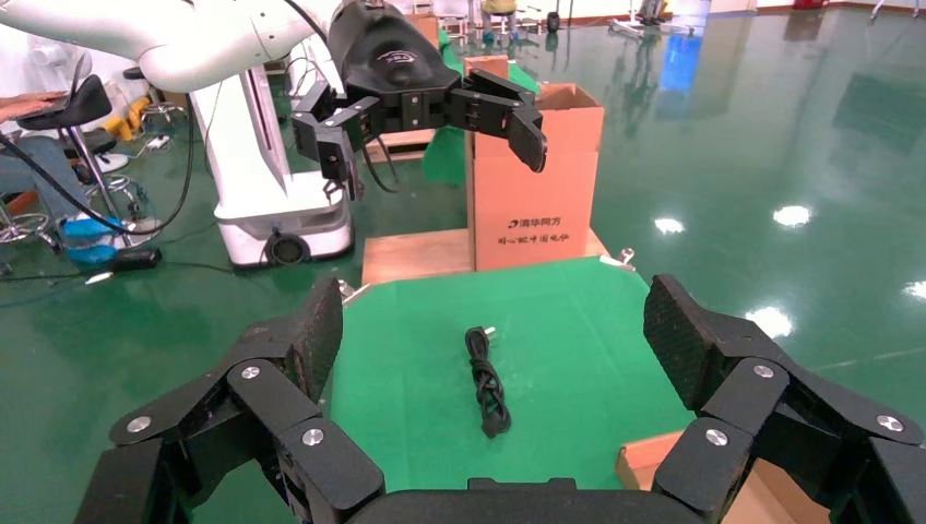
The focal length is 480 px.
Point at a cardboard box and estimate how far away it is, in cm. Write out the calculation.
Pixel: (529, 206)
Edges: (468, 178), (596, 175)
Span in pixels = √((596 - 468)² + (178 - 175)²) = 128 px
Actual span ≈ 42.4 cm
Distance = focal length · actual span / span in pixels = 480 · 42.4 / 128 = 159.0 cm
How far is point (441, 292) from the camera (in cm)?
93.7
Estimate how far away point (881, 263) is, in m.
2.006
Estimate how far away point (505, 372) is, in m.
0.758
